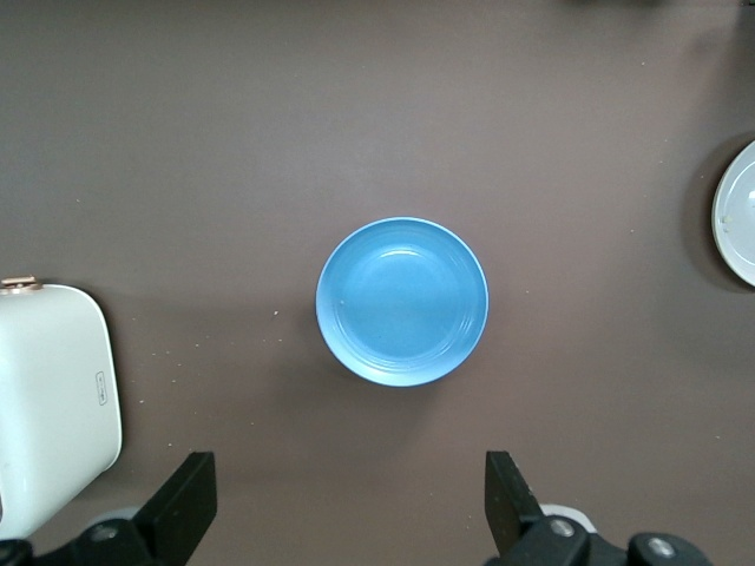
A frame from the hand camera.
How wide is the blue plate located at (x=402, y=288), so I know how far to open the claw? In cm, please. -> 19.6 centimeters
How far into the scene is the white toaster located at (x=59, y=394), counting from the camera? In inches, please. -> 17.2 inches
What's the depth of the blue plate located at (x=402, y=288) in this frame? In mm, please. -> 542 millimeters
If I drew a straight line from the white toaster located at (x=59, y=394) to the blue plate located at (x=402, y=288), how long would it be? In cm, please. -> 36.7 centimeters
